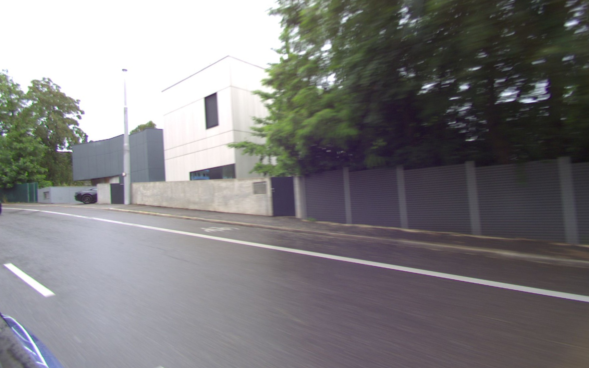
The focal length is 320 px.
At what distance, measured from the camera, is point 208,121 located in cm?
1797

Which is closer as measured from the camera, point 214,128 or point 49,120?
point 214,128

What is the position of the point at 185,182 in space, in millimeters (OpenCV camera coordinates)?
(-5546, -69, 16363)

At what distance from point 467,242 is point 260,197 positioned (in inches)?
303

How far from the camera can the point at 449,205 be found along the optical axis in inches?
333

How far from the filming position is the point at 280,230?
32.9 feet

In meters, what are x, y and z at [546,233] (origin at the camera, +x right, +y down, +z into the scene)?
(5.54, 1.05, 7.22)

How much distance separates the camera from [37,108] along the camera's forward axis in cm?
4074

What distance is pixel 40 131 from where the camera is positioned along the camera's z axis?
112 feet

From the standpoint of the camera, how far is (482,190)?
801cm

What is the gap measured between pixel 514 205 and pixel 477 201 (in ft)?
2.46

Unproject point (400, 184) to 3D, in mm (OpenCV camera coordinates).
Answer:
(3036, 13, 9341)

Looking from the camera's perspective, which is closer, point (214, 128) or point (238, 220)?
point (238, 220)

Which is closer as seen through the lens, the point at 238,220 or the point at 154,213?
the point at 238,220

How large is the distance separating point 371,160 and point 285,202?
11.3ft

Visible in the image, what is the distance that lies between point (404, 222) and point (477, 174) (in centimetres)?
222

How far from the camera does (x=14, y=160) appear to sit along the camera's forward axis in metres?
31.3

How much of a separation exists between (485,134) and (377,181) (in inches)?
132

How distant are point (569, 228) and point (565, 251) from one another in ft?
4.12

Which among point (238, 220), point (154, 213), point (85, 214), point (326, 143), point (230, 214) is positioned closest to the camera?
point (326, 143)

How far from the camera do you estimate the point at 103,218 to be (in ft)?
49.1

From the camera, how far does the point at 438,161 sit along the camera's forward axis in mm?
9149

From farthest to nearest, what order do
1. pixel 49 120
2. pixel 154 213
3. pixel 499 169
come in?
pixel 49 120 → pixel 154 213 → pixel 499 169
